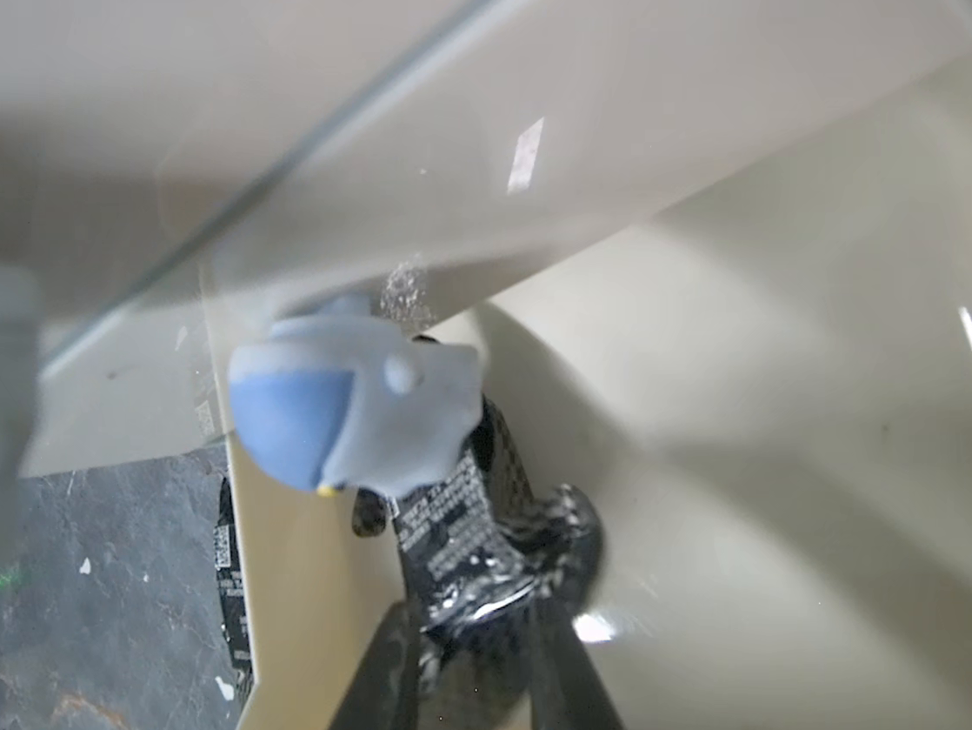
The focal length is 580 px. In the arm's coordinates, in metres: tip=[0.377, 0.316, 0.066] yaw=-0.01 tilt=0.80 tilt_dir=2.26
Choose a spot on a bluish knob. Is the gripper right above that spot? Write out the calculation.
Bluish knob: at (335, 408)
Going straight down, the gripper lands at: (590, 545)
Gap right in the image ≈ 0.004 m
Gap up in the image ≈ 0.034 m
Image right, in the arm's axes = (cos(yaw), sin(yaw)) = (cos(-0.01), sin(-0.01)) = (1.000, -0.010)
Image up, in the arm's axes = (-sin(yaw), cos(yaw)) = (0.010, 1.000)
Move = gap right * image right + gap up * image up = 0.004 * (1.000, -0.010) + 0.034 * (0.010, 1.000) = (0.004, 0.034) m
Goal = tip + move = (0.377, 0.316) + (0.004, 0.034) = (0.381, 0.350) m
Length of the move = sqrt(0.004^2 + 0.034^2) = 0.034 m
Lined up (within 0.02 m)? 0.034 >= 0.02, so no
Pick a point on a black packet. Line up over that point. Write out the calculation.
Black packet: at (459, 537)
Going straight down, the gripper lands at: (590, 545)
Gap right in the image ≈ -0.028 m
Gap up in the image ≈ 0.000 m
Image right, in the arm's axes = (cos(yaw), sin(yaw)) = (cos(-0.01), sin(-0.01)) = (1.000, -0.010)
Image up, in the arm's axes = (-sin(yaw), cos(yaw)) = (0.010, 1.000)
Move = gap right * image right + gap up * image up = -0.028 * (1.000, -0.010) + 0.000 * (0.010, 1.000) = (-0.028, 0.000) m
Goal = tip + move = (0.377, 0.316) + (-0.028, 0.000) = (0.349, 0.316) m
Length of the move = sqrt((-0.028)^2 + 0.000^2) = 0.028 m
Already lined up (within 0.02 m)? 0.028 >= 0.02, so no
